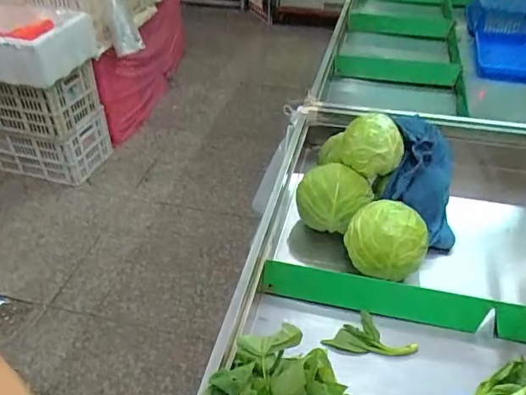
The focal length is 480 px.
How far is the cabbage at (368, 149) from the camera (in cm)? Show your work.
Endpoints: (371, 113), (371, 178)
Physical span ~ 12.3 cm
Apparent span = 178 - 113 = 65 px
Depth = focal length * physical span / apparent span = 480 * 12.3 / 65 = 90.8 cm
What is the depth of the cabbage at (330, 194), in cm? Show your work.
Endpoints: (295, 197), (374, 197)
Physical span ~ 15.1 cm
Apparent span = 374 - 295 = 79 px
Depth = focal length * physical span / apparent span = 480 * 15.1 / 79 = 91.7 cm
